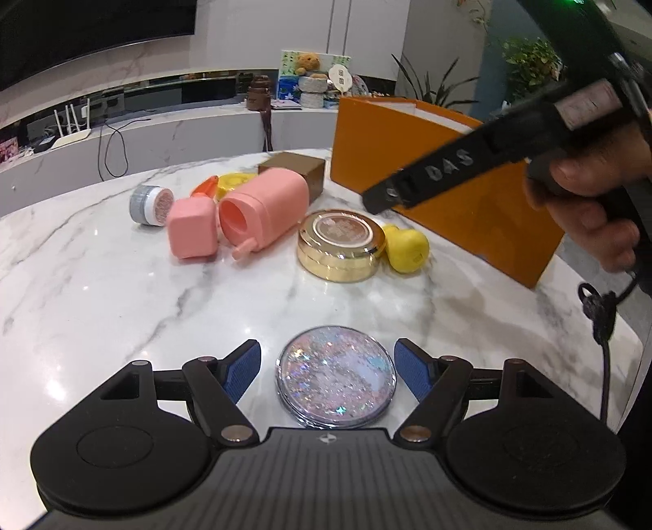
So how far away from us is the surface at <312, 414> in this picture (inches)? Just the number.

5.6

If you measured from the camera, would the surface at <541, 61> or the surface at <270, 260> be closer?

surface at <270, 260>

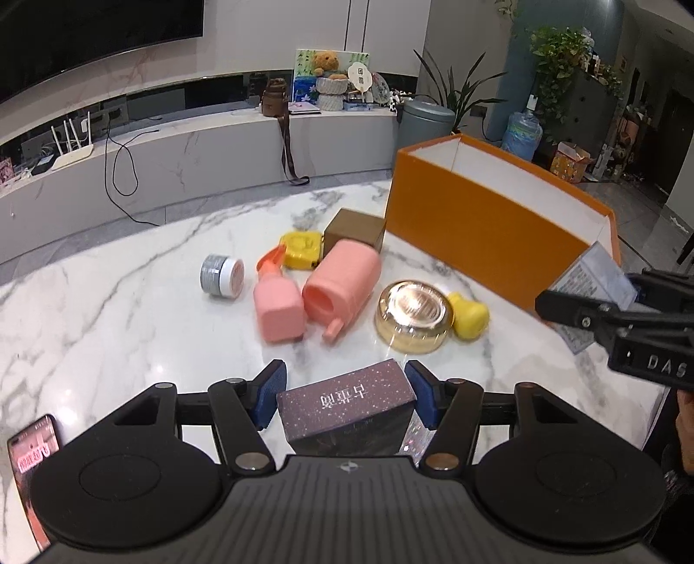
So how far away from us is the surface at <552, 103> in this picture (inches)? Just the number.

71.7

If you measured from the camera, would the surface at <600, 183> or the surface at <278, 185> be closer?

surface at <278, 185>

